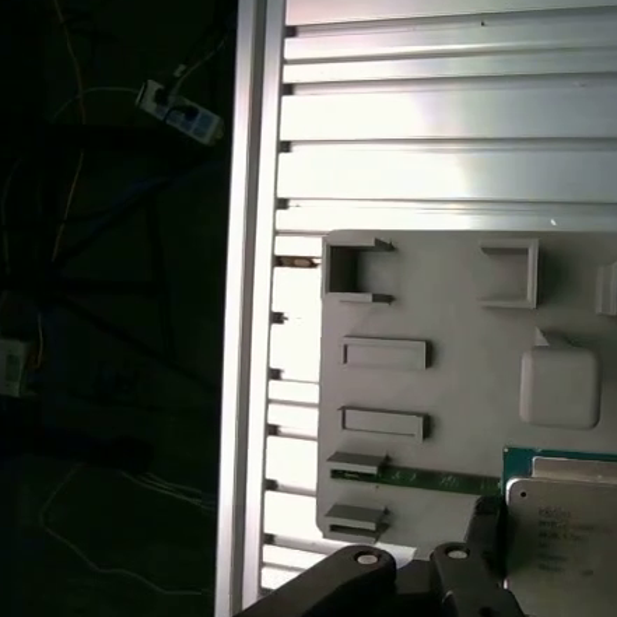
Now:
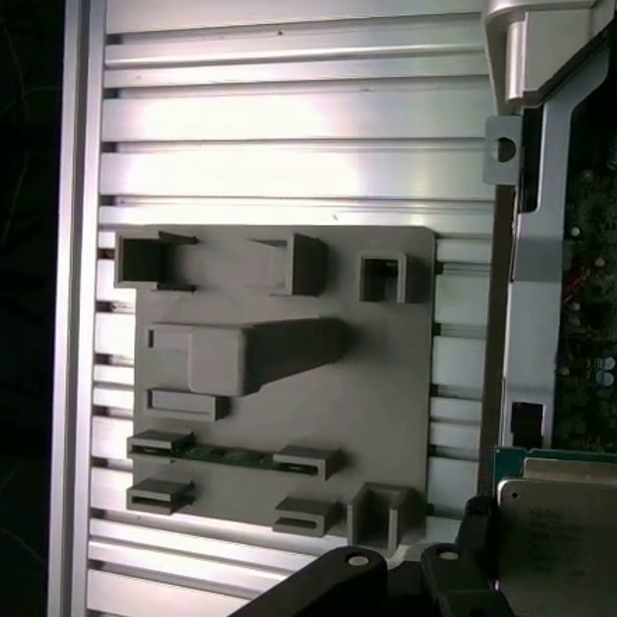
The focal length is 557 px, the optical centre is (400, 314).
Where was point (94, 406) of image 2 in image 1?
[267, 425]
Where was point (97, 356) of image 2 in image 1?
[270, 371]
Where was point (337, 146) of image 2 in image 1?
[550, 145]
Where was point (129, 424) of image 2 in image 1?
[312, 445]
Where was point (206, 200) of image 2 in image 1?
[400, 204]
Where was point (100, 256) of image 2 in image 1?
[275, 264]
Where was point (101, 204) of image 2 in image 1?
[277, 208]
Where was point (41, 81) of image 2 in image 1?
[96, 82]
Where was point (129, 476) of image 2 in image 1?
[308, 500]
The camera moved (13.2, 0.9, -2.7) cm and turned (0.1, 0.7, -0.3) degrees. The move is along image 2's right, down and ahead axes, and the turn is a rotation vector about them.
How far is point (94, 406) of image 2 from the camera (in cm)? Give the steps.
Same point in image 1: (267, 425)
Lens distortion: small
Corrected for the turn = (267, 425) rotated by (-0.1, -0.7, 0.3) degrees = (259, 426)
Disparity in x = 259 - 94 = 165 px
Pixels from centre = 259 - 400 = -141 px
Depth = (focal length * move right - pixels from centre * move ahead) / disparity = (557 * 13.2 - (-141) * (-2.7)) / 165 = (7352.4 - 380.7) / 165 = 6971.7 / 165 = 42.3 cm
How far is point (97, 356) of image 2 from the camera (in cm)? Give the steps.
Same point in image 1: (270, 371)
Lens distortion: small
Corrected for the turn = (270, 371) rotated by (-0.1, -0.7, 0.3) degrees = (262, 371)
Disparity in x = 262 - 97 = 165 px
Pixels from centre = 262 - 400 = -138 px
Depth = (focal length * move right - pixels from centre * move ahead) / disparity = (557 * 13.2 - (-138) * (-2.7)) / 165 = (7352.4 - 372.6) / 165 = 6979.8 / 165 = 42.3 cm
